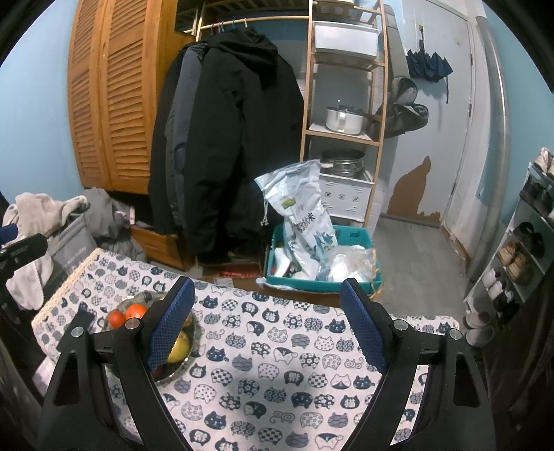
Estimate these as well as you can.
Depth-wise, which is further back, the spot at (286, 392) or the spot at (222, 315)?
the spot at (222, 315)
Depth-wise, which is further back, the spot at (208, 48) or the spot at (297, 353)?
the spot at (208, 48)
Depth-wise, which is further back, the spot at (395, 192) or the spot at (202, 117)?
the spot at (395, 192)
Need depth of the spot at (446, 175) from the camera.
about 124.2 centimetres
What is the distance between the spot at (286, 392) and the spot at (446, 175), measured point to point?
about 183.5 centimetres
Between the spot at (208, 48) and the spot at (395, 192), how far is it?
about 157.7 centimetres
